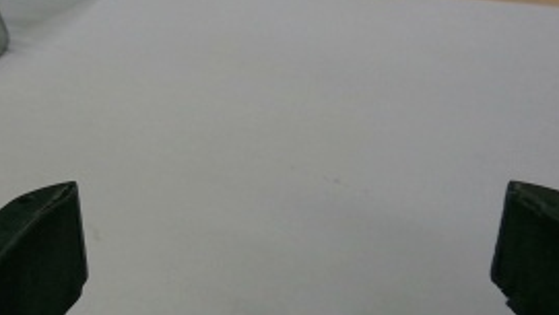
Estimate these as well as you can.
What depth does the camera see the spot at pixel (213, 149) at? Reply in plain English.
24.4cm from the camera.
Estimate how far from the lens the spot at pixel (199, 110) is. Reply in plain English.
It's about 27.3cm away.
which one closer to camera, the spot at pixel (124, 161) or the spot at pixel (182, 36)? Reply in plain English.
The spot at pixel (124, 161) is the nearer one.
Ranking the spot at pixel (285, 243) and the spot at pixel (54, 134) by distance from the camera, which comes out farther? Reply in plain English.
Looks like the spot at pixel (54, 134).
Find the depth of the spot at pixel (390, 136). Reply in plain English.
It's 24.7cm away.
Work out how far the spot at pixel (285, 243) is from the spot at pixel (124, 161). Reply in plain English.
My estimate is 10.4cm.
